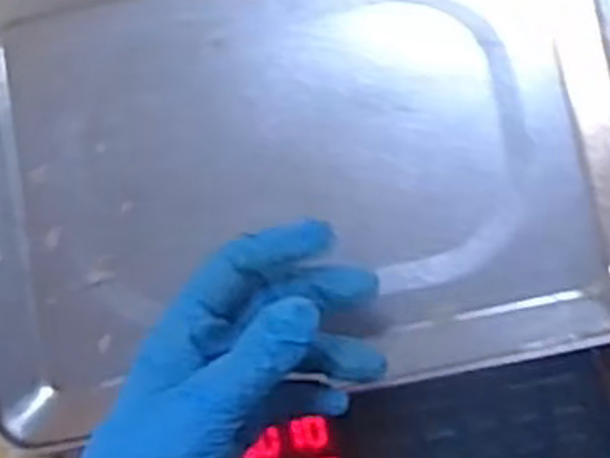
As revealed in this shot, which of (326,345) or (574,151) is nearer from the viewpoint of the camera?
(326,345)

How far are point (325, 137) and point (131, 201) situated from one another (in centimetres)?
10.2

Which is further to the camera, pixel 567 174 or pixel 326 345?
pixel 567 174

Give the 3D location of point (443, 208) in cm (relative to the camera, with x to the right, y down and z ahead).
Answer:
(6.8, -1.0, 50.8)

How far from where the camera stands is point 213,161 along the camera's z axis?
20.69 inches

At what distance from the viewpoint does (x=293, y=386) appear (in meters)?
0.46

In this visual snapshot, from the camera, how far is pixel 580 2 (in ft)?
1.58

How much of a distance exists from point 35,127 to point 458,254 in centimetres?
22.2

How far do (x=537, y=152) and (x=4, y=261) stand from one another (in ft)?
0.88

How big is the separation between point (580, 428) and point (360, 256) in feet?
0.49

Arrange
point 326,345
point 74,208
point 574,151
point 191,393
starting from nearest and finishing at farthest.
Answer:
point 191,393 → point 326,345 → point 574,151 → point 74,208

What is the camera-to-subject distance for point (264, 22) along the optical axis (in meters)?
0.52

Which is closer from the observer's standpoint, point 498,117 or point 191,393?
point 191,393

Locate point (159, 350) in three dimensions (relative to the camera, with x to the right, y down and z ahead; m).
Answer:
(-0.055, 0.046, 0.418)

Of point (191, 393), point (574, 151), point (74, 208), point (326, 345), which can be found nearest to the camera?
point (191, 393)

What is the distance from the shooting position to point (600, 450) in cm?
54.6

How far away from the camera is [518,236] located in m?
0.50

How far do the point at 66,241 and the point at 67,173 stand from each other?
34 mm

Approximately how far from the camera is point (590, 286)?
0.48 meters

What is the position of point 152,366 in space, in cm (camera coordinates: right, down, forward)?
(-5.7, 5.2, 41.6)

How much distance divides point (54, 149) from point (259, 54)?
11.4 centimetres

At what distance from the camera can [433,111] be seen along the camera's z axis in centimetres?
51.0

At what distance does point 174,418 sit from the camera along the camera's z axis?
392 millimetres
